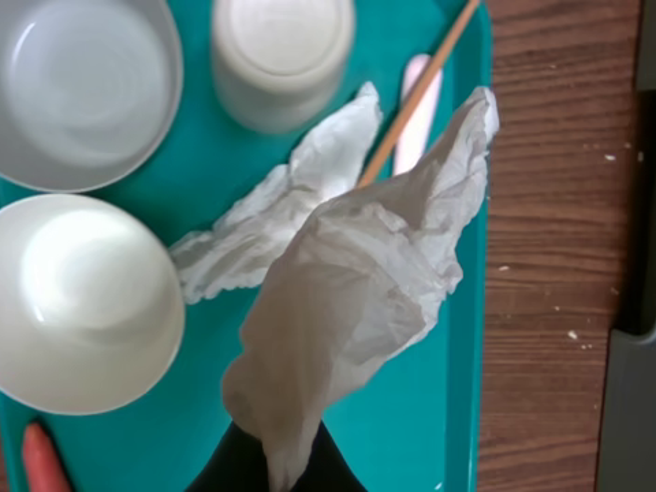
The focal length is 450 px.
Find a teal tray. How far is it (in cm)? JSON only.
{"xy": [403, 424], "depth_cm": 29.8}
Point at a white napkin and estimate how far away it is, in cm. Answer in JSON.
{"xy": [364, 275], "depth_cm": 8.5}
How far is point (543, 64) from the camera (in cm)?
26.2
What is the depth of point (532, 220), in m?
0.279
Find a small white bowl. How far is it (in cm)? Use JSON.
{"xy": [66, 301], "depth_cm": 26.9}
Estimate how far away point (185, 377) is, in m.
0.285
